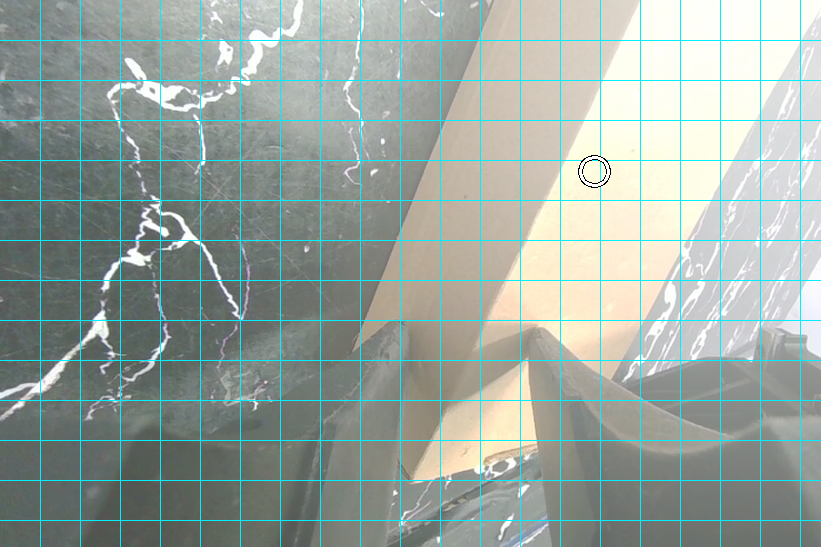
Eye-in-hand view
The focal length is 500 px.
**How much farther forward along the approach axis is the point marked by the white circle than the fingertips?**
0.02 m

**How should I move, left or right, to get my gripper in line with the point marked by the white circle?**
right

